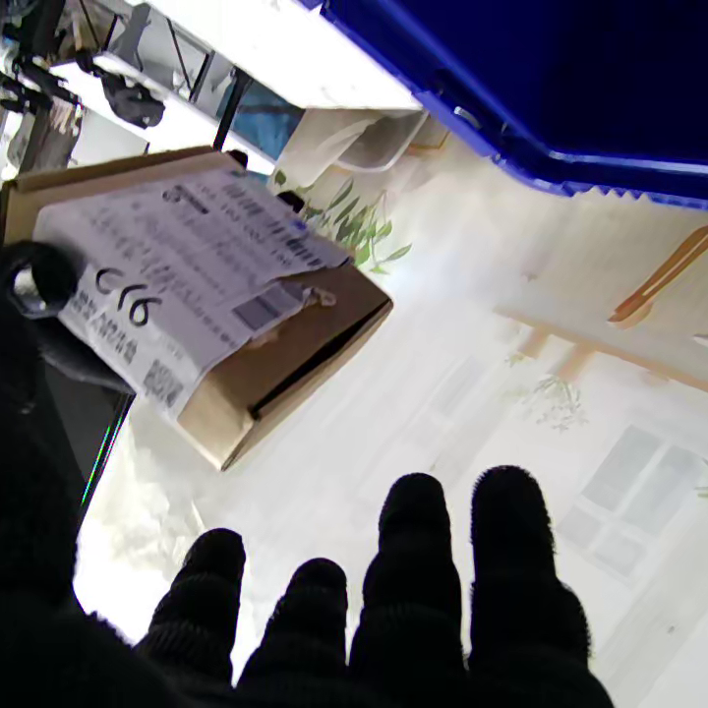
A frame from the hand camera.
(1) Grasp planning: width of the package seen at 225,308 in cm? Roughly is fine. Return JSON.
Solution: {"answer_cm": 11}
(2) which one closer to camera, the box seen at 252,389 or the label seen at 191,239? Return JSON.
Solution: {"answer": "box"}
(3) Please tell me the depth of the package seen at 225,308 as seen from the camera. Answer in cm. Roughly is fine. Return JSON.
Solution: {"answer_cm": 18}
